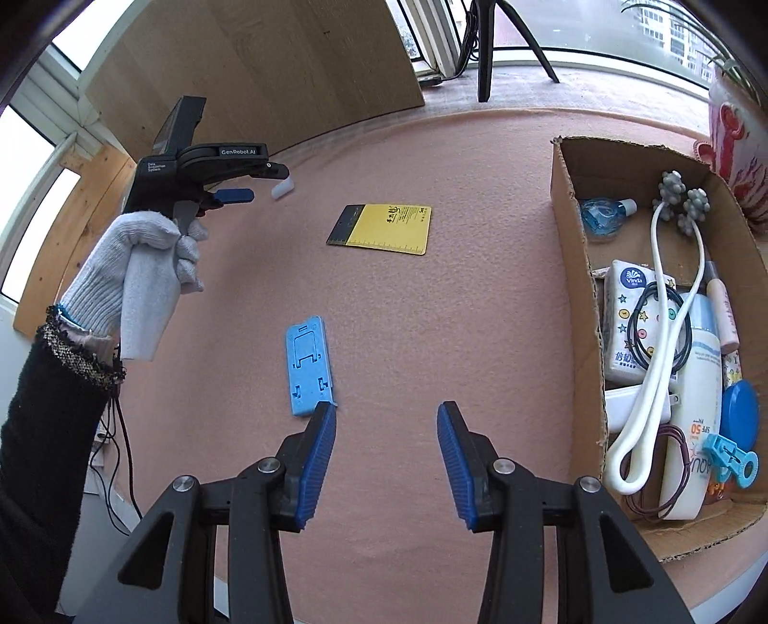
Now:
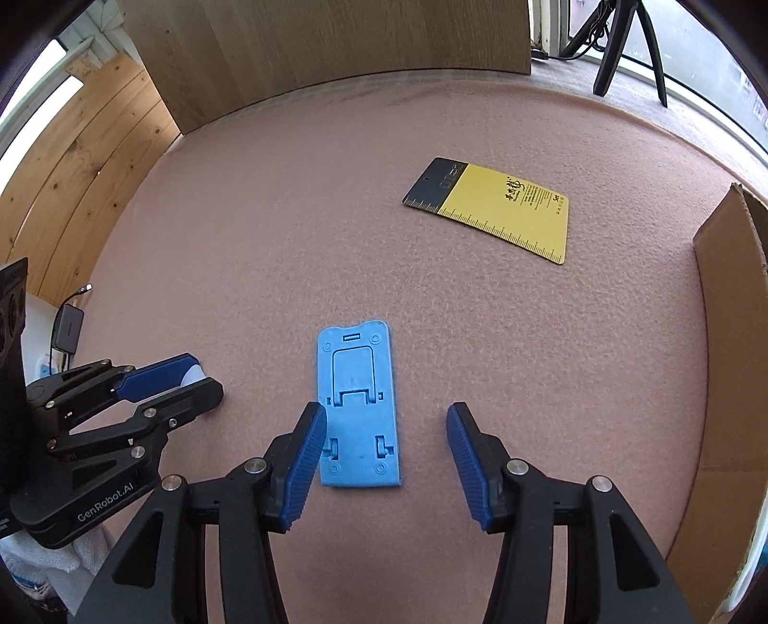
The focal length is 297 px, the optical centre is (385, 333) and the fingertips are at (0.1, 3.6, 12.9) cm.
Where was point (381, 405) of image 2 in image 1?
[320, 361]
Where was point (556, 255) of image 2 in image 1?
[419, 249]
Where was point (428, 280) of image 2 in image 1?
[343, 287]
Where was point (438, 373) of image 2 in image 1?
[350, 338]
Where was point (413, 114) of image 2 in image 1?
[335, 172]
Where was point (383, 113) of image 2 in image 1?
[316, 177]
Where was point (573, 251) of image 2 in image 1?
[432, 243]
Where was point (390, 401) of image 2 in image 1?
[325, 358]
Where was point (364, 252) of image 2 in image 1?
[308, 279]
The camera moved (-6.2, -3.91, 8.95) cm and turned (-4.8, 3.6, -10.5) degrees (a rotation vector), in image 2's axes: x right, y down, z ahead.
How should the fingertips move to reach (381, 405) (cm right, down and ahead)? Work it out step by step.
Match in image 1: (320, 361)
Lens distortion: small
With the camera's turn undone = (320, 361) rotated by (4.8, -3.6, 10.5) degrees = (299, 322)
Parallax in y = 322 - 405 = -83 px
Pixels from centre = 322 - 333 = -11 px
Depth = (focal length · move down - pixels from centre · move ahead) / parallax = (297 · (-3.91) - (-11) · 8.95) / (-83) = (-1161.27 - (-98.45)) / (-83) = -1062.82 / (-83) = 12.8 cm
Right of the camera = (x - centre x) · depth / focal length = (381 - 385) · 12.8 / 297 = -0.2 cm
Down from the camera = (y - centre y) · depth / focal length = (405 - 333) · 12.8 / 297 = 3.1 cm
Offset = (right, down, depth) - fingertips = (-0.2, 3.1, 12.8) - (0.1, 3.6, 12.9) = (-0.3, -0.5, -0.1) cm
If I closed now, would that point be between the fingertips? yes
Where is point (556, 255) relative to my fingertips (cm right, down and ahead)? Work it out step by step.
Match in image 1: (419, 249)
Lens distortion: too large to triangulate
Estimated depth ≈ 13.2 cm
Right of the camera ≈ 8.9 cm
Down from the camera ≈ -4.1 cm
Offset = (right, down, depth) - fingertips = (8.9, -4.1, 13.2) - (0.1, 3.6, 12.9) = (8.8, -7.7, 0.3) cm
If I closed now, would that point be between the fingertips? no
